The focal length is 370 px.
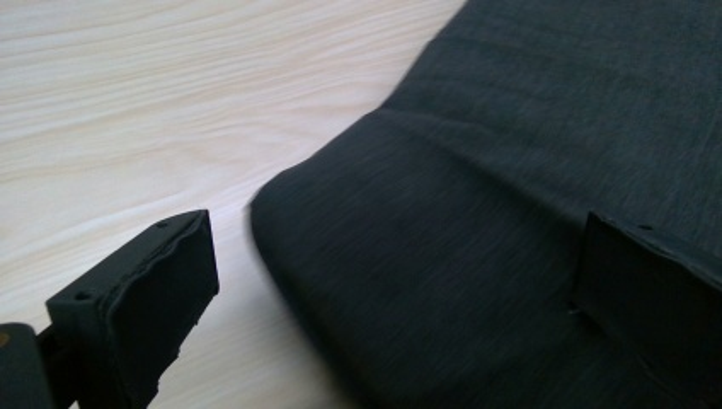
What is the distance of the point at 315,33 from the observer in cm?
23.7

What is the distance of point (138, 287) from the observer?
0.063m

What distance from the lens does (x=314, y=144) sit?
18.9cm

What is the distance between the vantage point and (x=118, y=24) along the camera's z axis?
8.97 inches

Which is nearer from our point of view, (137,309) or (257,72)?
(137,309)

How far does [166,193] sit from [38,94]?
0.330ft

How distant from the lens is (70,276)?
14.6 centimetres

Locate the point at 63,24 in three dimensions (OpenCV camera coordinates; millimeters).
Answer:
(-181, -110, 224)

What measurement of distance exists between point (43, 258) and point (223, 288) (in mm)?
75

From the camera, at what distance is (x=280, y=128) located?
0.193 meters

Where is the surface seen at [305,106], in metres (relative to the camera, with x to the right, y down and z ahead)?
(-0.029, -0.054, 0.203)

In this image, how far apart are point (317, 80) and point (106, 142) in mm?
114

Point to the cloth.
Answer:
(475, 212)

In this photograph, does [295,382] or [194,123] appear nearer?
[295,382]

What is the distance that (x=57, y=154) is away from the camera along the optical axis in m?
0.176

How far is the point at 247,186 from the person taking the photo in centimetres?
17.4

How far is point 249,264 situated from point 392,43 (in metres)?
0.168

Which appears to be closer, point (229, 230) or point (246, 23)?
point (229, 230)
